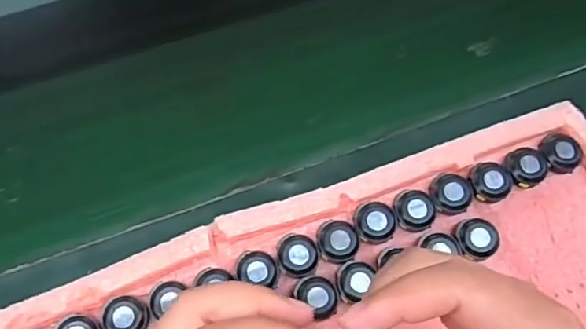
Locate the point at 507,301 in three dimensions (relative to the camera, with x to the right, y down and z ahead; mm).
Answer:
(74, 47, 190)

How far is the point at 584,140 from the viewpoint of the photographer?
0.426 m

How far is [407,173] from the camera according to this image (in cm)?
41.0

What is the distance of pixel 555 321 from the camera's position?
0.622 feet

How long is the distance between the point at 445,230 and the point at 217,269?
0.549ft

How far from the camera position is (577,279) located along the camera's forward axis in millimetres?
398

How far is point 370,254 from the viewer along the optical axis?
1.296 feet

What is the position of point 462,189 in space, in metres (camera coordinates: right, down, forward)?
(0.123, 0.018, 0.404)

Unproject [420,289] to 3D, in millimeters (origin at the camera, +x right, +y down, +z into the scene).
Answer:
(44, 43, 192)

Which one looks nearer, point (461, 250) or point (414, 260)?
point (414, 260)

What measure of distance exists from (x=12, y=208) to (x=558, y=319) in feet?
1.290

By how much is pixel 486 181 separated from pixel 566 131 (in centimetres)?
8.2

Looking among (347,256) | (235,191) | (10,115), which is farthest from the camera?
(10,115)

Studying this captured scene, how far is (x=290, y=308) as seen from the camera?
0.210 metres

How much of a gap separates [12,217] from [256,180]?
0.626ft

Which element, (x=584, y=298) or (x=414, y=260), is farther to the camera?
(x=584, y=298)

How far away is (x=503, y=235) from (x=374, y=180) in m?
0.104

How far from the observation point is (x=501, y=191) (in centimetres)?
40.9

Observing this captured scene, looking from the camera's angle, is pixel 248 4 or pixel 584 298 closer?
pixel 584 298

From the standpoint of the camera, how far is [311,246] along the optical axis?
38.6cm

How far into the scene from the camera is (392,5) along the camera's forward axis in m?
0.529

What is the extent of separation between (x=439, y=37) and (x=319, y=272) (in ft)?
0.828

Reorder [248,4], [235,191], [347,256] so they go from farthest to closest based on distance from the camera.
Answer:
1. [248,4]
2. [235,191]
3. [347,256]
